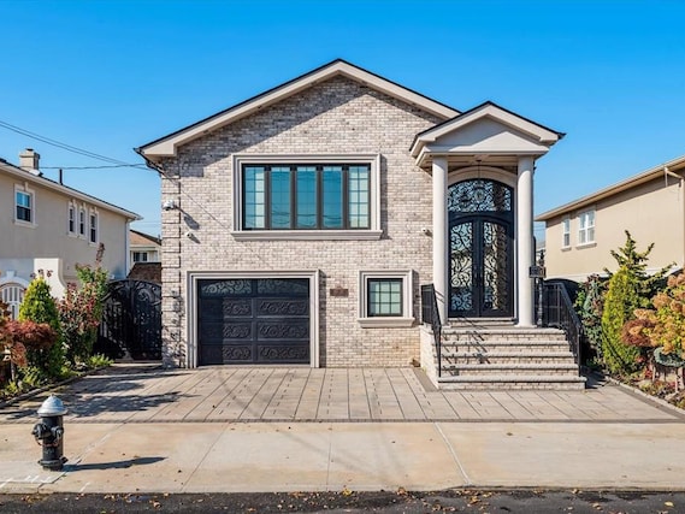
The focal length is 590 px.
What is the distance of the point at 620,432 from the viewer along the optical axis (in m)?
8.00

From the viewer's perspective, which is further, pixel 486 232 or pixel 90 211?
pixel 90 211

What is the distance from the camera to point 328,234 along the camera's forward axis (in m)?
13.7

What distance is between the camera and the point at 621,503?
5653mm

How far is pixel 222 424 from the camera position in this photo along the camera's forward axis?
8.56m

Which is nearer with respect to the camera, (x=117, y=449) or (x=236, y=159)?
(x=117, y=449)

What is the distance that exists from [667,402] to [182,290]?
10.0 meters

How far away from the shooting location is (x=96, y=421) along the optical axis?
878 centimetres

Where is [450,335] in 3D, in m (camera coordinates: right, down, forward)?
(2.18, 1.58, 11.95)

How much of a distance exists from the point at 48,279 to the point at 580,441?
12541 mm

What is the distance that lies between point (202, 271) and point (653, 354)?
9575 millimetres

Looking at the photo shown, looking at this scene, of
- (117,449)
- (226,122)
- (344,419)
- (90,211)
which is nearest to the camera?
(117,449)

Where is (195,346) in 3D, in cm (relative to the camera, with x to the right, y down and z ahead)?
(-339, 206, 1374)

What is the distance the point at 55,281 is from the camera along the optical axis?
14.5 m

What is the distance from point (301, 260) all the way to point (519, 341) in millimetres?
5127

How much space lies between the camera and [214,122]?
44.3 feet

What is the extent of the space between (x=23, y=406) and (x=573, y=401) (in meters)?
9.14

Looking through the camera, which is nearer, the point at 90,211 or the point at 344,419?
the point at 344,419

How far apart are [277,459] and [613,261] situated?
15.6 metres

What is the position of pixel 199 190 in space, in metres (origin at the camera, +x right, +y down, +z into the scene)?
(-3.33, -1.54, 13.82)

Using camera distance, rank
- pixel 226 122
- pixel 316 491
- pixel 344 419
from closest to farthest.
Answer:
pixel 316 491, pixel 344 419, pixel 226 122

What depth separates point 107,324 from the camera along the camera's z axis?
15105 mm

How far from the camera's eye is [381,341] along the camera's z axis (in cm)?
1358
